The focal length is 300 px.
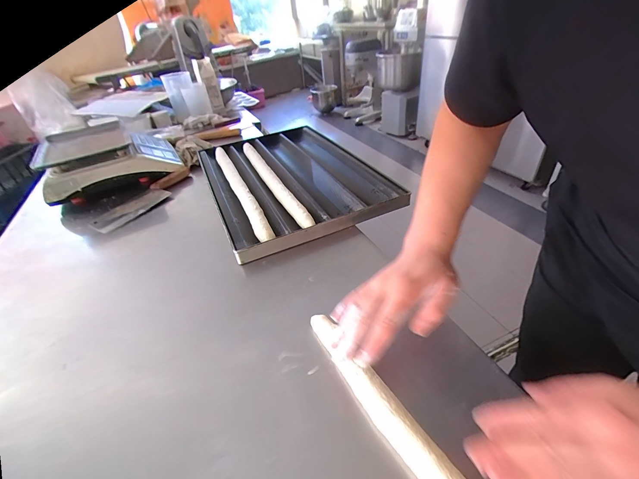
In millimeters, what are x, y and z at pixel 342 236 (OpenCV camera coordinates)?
(47, -7, 631)

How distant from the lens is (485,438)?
26.9cm

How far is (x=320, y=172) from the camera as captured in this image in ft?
2.702

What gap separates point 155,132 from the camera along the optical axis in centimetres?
119.1

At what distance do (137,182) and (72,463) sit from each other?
74.8cm

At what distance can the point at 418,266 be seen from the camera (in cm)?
35.6

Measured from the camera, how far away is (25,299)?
0.556 metres

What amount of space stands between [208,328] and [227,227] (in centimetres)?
22.3

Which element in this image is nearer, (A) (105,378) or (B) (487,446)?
(B) (487,446)

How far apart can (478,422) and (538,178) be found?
231.7cm

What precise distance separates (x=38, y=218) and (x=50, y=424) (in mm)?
679

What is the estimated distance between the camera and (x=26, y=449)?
1.152ft

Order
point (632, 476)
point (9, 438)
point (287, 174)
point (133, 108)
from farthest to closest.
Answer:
point (133, 108)
point (287, 174)
point (9, 438)
point (632, 476)

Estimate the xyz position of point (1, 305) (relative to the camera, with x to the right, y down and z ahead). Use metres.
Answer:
(-0.580, 0.120, 0.548)

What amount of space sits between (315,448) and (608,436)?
0.846 feet

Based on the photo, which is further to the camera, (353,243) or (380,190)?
(380,190)

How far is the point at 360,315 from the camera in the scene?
351mm

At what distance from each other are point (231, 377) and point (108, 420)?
0.150 m

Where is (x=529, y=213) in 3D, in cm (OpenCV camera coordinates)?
(148.7, -18.2, 213.5)

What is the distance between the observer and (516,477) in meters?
0.247

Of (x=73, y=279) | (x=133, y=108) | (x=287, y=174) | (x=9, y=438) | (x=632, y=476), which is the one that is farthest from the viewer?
(x=133, y=108)

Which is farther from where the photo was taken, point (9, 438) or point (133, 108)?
point (133, 108)

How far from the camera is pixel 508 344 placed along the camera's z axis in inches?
48.98
